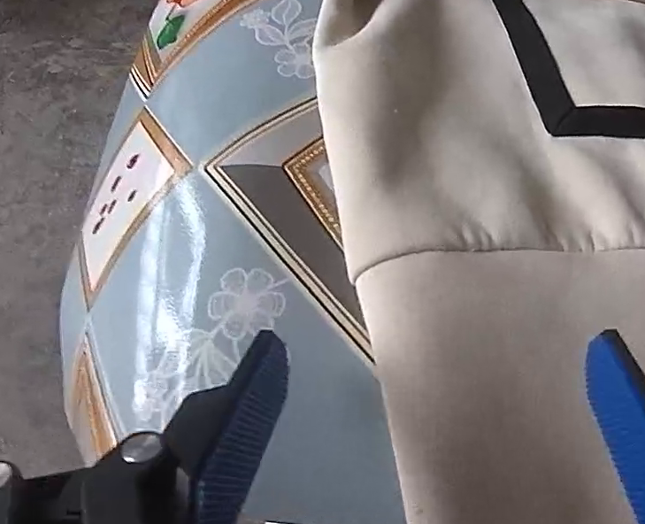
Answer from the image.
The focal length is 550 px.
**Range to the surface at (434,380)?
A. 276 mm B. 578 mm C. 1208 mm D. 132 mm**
D

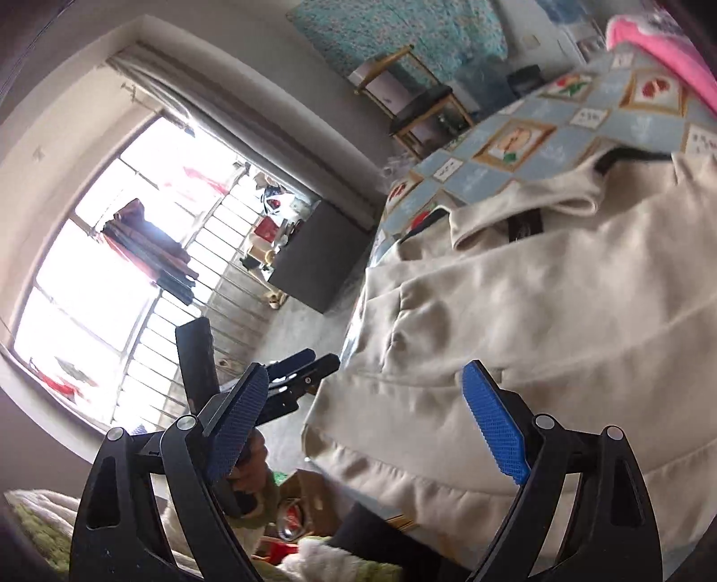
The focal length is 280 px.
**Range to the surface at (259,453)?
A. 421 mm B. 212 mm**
B

